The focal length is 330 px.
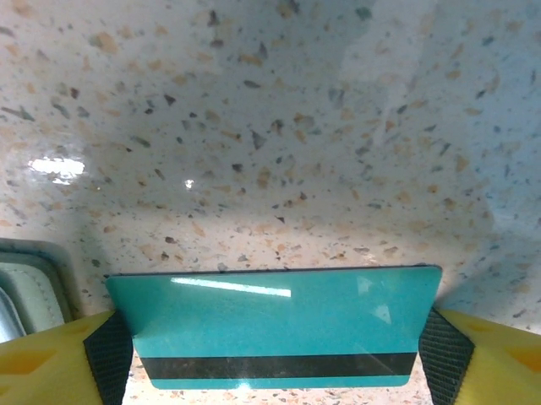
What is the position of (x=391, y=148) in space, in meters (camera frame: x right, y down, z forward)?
(0.023, -0.011, 0.064)

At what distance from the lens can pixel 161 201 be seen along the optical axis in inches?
2.81

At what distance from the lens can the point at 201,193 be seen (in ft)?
0.23

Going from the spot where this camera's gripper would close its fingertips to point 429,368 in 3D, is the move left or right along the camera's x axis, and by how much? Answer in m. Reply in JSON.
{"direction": "right", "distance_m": 0.041}

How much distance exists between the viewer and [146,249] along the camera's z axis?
0.08m

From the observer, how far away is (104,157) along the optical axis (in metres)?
0.07

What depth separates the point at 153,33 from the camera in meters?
0.05

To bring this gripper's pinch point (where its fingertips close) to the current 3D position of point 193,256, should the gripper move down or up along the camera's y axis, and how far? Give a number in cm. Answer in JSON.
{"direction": "up", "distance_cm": 2.2}

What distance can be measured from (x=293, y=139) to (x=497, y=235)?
0.174 feet

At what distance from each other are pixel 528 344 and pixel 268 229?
0.06 meters

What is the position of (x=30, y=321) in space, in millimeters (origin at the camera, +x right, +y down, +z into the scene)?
(-62, 30, 85)

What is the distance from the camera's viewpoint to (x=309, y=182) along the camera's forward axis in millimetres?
68

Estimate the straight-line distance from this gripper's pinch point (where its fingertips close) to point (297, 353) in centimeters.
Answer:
1.4

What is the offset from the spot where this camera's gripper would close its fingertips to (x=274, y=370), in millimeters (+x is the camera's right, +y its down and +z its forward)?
(-1, 18, 12)

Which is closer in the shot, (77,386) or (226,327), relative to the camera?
(77,386)

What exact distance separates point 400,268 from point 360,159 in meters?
0.03

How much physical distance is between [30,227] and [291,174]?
6.1 cm

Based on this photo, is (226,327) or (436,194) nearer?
(436,194)

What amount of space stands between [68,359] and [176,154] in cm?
4.6

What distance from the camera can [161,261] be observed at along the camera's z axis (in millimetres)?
81

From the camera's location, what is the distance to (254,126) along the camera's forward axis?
0.203ft

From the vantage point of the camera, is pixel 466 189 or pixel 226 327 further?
pixel 226 327

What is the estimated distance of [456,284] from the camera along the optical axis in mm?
84

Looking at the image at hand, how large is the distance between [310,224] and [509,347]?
1.88 inches

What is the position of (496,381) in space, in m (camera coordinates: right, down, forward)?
(0.043, 0.033, 0.062)
